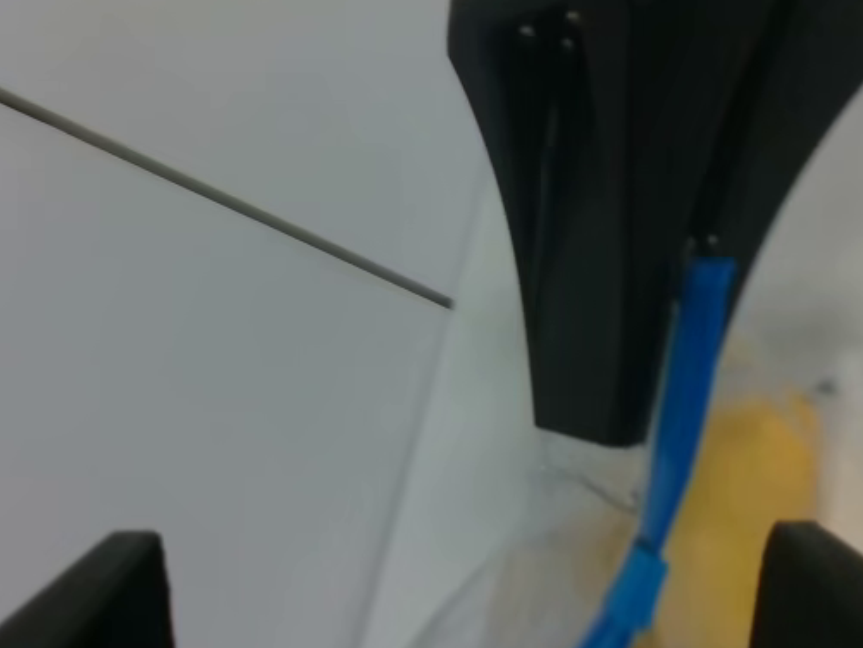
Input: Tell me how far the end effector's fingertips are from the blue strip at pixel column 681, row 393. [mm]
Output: 58 mm
